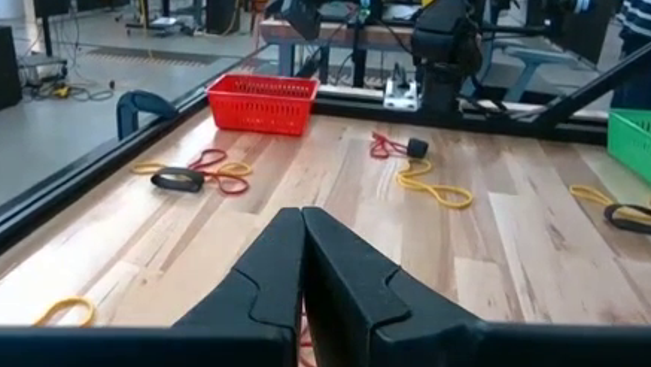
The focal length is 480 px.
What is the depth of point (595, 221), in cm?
46.9
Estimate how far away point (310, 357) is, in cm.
30.4
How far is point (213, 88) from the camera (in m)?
0.69
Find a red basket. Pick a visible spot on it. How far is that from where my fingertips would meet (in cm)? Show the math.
Where the fingertips would meet: at (305, 232), depth ≈ 11.0 cm
Red basket: at (259, 103), depth ≈ 65.6 cm
Forward = object depth − fingertip depth = 65.6 − 11.0 = 54.6 cm
Right of the fingertips ≈ -1.1 cm
Down from the fingertips ≈ -7.8 cm
Total distance = √(forward² + right² + down²) = √(54.6² + (-1.1)² + (-7.8)²) = 55.2 cm
